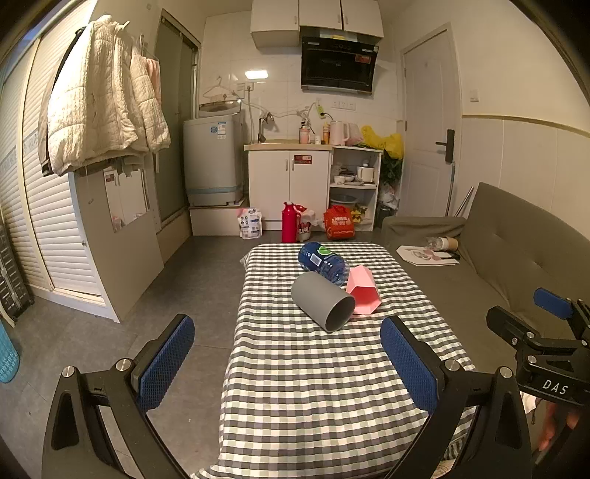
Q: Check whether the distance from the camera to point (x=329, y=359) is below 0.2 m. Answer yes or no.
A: No.
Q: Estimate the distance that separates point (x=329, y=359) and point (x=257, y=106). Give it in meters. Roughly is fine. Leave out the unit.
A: 2.35
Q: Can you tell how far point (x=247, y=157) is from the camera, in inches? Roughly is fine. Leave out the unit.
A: 77
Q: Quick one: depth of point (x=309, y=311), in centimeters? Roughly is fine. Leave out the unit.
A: 38
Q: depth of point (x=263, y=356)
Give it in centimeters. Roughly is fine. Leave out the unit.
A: 32
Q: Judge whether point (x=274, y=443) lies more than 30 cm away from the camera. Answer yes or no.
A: No.
